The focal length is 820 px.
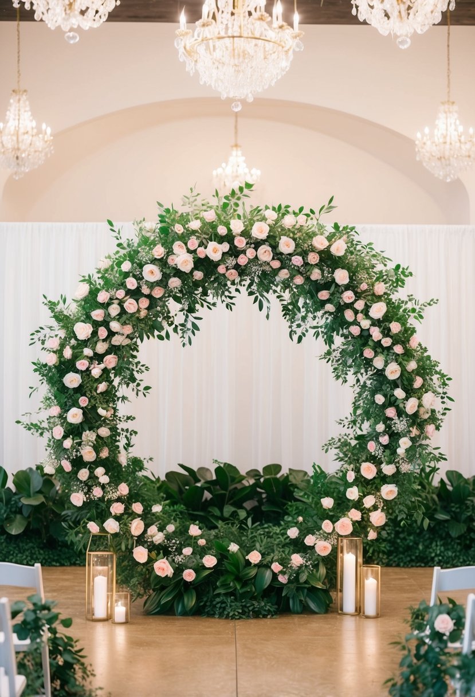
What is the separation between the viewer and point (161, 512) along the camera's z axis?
595 centimetres

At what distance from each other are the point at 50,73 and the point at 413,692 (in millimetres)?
7001

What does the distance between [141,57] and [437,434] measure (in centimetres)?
479

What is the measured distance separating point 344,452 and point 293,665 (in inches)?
65.5

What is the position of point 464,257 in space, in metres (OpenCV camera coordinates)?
(2.17, -0.87, 7.84)

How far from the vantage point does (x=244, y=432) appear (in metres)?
7.88

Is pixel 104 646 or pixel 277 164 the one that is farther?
pixel 277 164

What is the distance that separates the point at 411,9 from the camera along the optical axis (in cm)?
527

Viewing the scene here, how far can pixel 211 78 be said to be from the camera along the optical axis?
5.57 meters

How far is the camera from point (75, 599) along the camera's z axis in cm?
612

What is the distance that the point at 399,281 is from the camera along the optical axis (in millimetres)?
5691

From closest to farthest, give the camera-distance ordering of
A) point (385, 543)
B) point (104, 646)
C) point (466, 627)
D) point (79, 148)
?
point (466, 627) → point (104, 646) → point (385, 543) → point (79, 148)

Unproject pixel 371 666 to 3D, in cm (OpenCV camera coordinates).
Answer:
(76, 182, 470)

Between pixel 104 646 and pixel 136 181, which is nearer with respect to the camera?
pixel 104 646

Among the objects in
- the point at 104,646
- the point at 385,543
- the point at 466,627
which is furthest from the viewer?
the point at 385,543

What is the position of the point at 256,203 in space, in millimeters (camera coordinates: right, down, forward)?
(217, -1618, 9148)

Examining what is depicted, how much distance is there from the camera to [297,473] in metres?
7.58

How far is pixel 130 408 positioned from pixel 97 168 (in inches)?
118

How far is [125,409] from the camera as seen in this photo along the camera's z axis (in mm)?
7770

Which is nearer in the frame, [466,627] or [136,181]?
[466,627]

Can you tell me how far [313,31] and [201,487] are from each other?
4727 mm

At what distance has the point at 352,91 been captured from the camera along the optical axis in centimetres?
842

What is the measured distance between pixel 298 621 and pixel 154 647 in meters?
1.07
